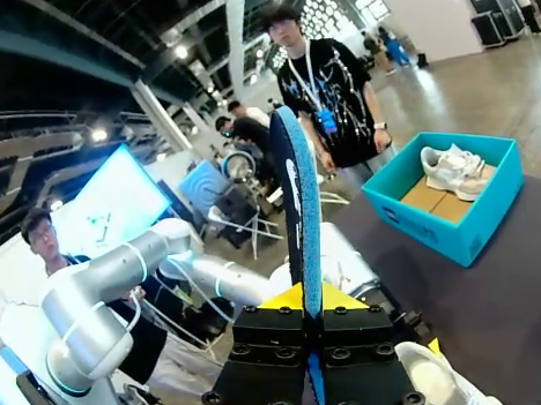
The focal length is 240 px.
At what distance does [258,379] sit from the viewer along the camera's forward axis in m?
0.061

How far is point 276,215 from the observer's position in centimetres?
356.1

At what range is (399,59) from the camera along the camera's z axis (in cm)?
499.3

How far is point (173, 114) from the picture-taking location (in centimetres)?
702.7

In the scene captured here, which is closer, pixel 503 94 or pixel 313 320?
pixel 313 320

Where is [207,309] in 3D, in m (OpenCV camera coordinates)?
(-0.767, 1.227, 2.565)

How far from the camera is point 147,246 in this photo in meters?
0.528

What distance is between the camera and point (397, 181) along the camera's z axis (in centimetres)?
69.9

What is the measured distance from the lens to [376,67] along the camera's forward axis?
219.25 inches

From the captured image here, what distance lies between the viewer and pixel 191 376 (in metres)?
1.004

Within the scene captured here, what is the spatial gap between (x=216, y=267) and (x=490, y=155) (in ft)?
2.535

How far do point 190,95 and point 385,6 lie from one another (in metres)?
6.232

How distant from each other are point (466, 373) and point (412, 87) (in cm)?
513.2

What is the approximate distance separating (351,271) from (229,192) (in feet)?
7.723

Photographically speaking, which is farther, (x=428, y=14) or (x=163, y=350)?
(x=428, y=14)

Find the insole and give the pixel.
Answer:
(301, 199)

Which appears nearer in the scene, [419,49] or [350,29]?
[419,49]

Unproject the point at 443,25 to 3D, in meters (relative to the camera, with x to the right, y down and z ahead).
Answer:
(3.530, -3.897, 3.205)
